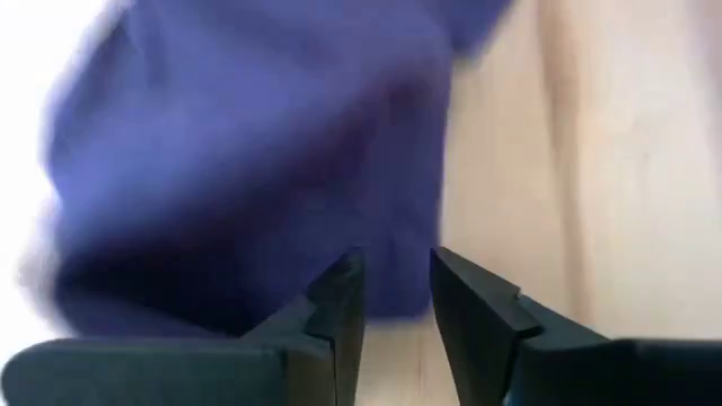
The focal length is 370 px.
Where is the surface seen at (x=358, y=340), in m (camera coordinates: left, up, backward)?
(0.001, -0.032, -0.088)

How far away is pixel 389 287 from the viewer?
0.441 feet

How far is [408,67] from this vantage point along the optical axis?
0.153 m

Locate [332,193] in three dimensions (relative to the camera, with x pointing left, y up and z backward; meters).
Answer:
(0.013, 0.005, -0.149)

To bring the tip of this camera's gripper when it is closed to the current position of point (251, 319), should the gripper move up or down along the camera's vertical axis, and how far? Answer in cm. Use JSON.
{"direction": "down", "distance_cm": 2.5}

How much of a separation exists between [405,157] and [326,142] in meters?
0.033

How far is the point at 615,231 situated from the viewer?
0.122 meters

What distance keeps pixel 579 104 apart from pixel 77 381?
0.513 feet

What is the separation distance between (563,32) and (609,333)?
11.2 cm

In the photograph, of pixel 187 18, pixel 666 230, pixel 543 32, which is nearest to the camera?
pixel 666 230

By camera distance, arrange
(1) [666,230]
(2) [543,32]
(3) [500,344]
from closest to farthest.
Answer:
(3) [500,344] → (1) [666,230] → (2) [543,32]

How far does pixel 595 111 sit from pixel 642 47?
3.0 centimetres

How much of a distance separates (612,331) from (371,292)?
3.09 inches

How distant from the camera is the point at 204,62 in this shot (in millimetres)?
167

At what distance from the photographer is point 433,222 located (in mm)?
140

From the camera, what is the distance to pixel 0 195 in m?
0.193

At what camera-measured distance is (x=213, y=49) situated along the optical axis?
168 millimetres

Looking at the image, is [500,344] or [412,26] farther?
[412,26]

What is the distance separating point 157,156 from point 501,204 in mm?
140

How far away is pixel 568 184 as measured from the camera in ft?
0.424

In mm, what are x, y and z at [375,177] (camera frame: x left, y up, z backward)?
(-4, 12, -147)

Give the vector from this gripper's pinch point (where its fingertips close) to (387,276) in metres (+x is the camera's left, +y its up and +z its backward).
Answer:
(0.001, -0.007, -0.026)

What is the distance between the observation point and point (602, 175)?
12.7 centimetres

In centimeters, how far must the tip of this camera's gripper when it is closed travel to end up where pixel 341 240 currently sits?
3.9

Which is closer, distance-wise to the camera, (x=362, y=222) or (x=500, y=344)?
(x=500, y=344)

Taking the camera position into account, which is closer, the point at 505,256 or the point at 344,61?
the point at 505,256

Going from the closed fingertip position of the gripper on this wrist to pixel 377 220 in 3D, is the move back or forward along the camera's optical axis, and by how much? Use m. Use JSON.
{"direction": "forward", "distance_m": 0.033}
